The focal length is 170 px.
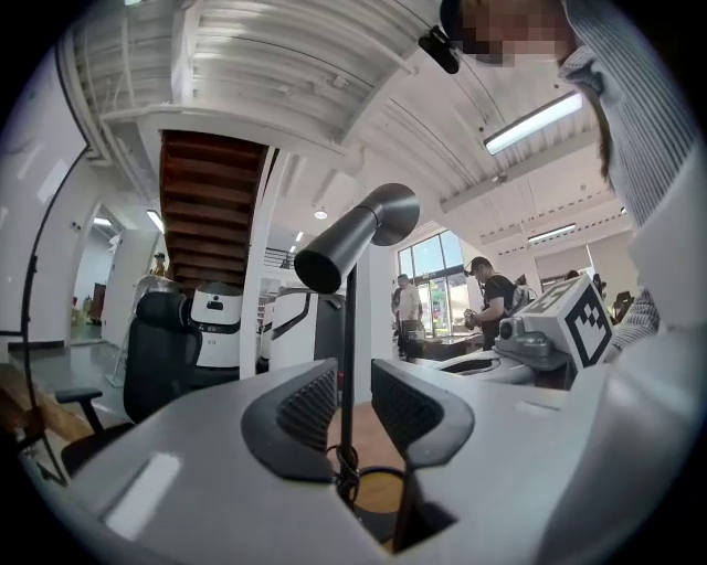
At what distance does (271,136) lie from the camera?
1.164 m

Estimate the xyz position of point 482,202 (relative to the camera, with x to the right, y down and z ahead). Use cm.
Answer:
(225.2, -135.2, 230.3)

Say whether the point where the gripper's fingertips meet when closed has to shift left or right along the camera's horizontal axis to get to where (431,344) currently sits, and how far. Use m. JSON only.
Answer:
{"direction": "right", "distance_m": 0.682}

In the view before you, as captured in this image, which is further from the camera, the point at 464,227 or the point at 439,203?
the point at 464,227

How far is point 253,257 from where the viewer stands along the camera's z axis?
42.06 inches

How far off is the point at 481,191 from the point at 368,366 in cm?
266.2

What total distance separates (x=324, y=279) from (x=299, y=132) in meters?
1.769

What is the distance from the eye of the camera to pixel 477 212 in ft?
8.483

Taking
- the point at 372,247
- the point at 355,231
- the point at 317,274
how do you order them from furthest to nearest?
the point at 372,247, the point at 355,231, the point at 317,274

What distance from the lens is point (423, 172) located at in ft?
6.213

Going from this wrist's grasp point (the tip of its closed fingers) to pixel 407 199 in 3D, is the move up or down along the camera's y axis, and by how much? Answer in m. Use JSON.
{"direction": "up", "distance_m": 0.205}

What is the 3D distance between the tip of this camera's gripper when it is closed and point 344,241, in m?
0.098

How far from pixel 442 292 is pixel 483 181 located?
5014 mm

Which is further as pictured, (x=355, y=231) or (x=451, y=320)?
(x=451, y=320)

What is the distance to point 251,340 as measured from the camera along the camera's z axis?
0.964m

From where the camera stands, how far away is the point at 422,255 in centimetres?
709.8

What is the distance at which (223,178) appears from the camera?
4.718 feet

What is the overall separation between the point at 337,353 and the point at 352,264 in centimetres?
147.2

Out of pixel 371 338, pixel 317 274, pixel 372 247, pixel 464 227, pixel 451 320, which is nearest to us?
pixel 317 274

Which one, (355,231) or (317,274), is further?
(355,231)

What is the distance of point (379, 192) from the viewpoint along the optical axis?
10.76 inches

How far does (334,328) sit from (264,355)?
105.9cm

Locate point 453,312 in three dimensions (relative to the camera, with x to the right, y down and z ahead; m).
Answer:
(3.859, 1.254, 5.729)

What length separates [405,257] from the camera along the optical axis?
25.108 ft

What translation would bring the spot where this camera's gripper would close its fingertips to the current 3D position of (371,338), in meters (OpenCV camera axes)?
(0.131, 0.367, 1.047)

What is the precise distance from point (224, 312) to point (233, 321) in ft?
0.415

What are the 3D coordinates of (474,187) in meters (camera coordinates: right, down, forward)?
(1.798, -1.376, 1.938)
